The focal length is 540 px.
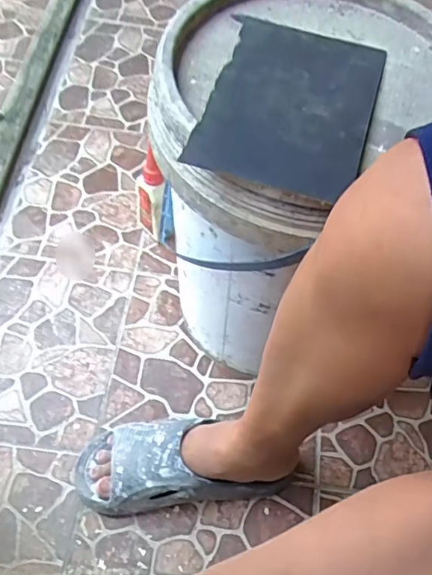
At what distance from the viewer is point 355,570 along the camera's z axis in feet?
0.873

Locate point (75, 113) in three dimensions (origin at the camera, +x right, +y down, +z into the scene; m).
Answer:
(-0.250, -0.302, 1.051)

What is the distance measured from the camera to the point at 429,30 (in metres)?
0.586

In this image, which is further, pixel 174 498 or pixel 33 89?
pixel 33 89

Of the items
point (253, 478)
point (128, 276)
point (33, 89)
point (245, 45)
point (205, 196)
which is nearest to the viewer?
point (205, 196)

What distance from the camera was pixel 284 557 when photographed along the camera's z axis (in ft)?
0.890

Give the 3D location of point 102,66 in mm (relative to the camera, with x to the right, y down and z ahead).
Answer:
(-213, -408, 1131)

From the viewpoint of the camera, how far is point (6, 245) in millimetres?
880

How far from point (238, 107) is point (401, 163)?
0.837ft

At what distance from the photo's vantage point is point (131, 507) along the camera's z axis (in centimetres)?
63.4

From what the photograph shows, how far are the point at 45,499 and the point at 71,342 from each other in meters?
0.228

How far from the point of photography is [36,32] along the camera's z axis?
1187 millimetres

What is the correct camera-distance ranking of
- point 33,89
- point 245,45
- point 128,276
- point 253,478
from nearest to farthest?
1. point 245,45
2. point 253,478
3. point 128,276
4. point 33,89

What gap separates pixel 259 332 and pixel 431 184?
0.427 meters

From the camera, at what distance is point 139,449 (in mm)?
630

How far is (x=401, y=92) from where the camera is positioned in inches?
21.32

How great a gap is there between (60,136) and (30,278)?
0.308m

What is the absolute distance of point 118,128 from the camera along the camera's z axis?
1048mm

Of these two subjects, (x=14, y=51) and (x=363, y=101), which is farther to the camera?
(x=14, y=51)

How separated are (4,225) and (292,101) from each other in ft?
1.864

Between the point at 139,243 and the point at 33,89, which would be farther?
the point at 33,89

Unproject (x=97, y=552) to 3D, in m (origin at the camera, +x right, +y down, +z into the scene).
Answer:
(-0.144, 0.320, 0.617)

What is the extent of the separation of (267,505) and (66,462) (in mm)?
266
